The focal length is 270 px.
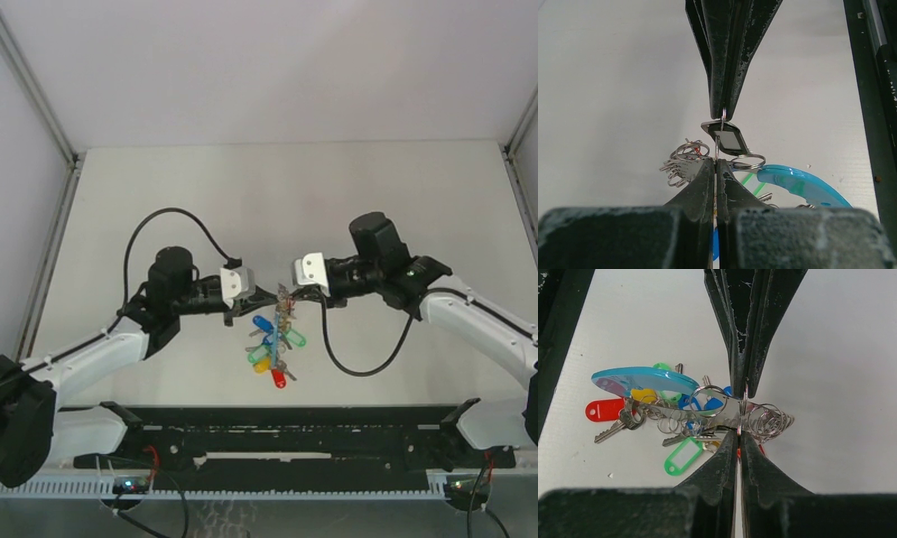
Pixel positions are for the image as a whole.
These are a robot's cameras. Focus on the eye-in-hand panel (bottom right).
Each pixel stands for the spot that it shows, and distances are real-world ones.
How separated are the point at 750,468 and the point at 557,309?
0.325 m

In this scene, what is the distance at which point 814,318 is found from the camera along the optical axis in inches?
15.43

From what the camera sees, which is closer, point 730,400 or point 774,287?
point 774,287

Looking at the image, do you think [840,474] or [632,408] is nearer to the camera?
[632,408]

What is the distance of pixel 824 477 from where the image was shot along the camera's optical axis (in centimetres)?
34.1

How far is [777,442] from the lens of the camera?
0.336 metres

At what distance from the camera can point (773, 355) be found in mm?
361

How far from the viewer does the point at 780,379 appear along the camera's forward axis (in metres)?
0.357

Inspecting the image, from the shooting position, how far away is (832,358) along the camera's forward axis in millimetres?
385

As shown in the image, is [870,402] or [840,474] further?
[870,402]

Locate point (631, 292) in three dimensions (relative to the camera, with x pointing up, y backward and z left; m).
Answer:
(0.130, -0.331, 0.101)

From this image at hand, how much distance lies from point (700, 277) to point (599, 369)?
17.3 centimetres

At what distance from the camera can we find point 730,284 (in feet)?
0.401

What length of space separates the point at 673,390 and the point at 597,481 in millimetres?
165

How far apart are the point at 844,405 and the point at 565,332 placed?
35.9 centimetres

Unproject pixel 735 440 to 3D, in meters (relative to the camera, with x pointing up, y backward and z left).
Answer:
(-0.017, -0.126, -0.008)

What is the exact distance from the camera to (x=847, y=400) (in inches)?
14.75
